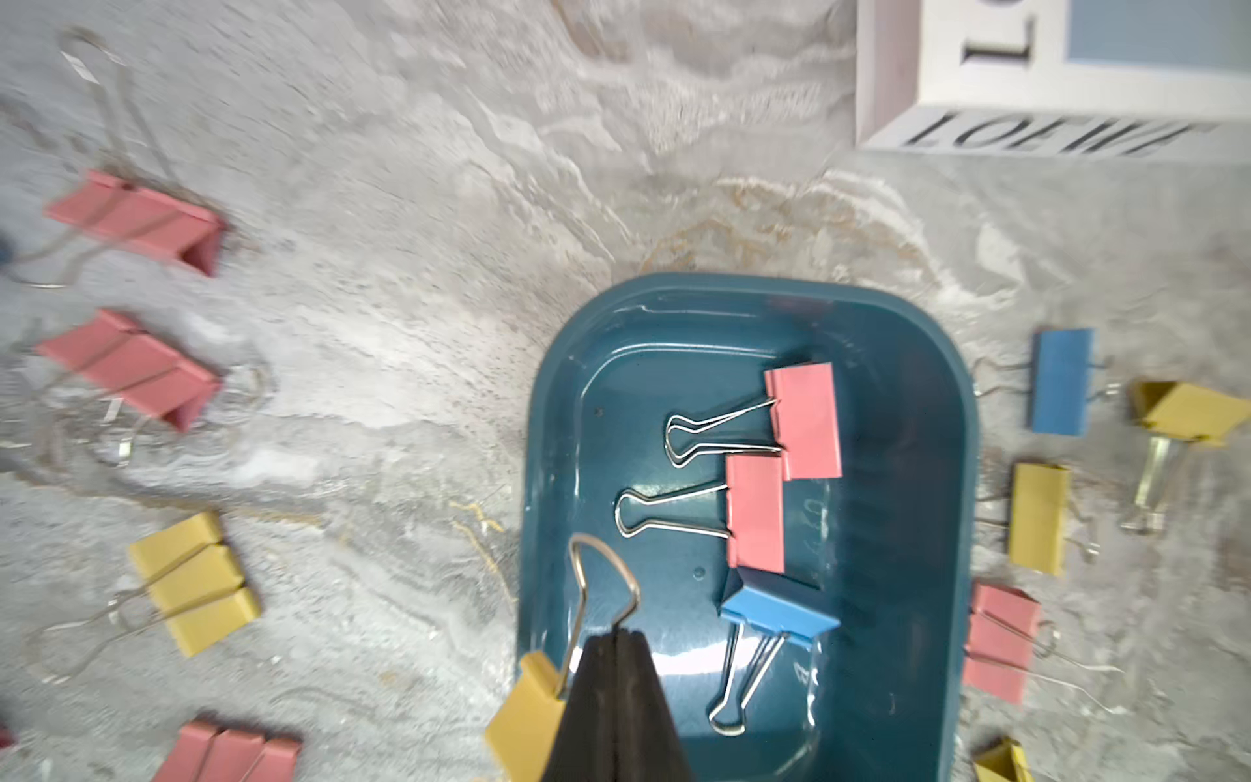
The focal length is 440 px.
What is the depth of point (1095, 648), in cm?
24.6
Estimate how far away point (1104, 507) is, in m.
0.24
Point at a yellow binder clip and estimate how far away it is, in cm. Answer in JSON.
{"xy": [523, 726], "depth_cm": 11.7}
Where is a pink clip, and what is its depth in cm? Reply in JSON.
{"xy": [801, 386], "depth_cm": 19.9}
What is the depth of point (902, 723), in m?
0.19
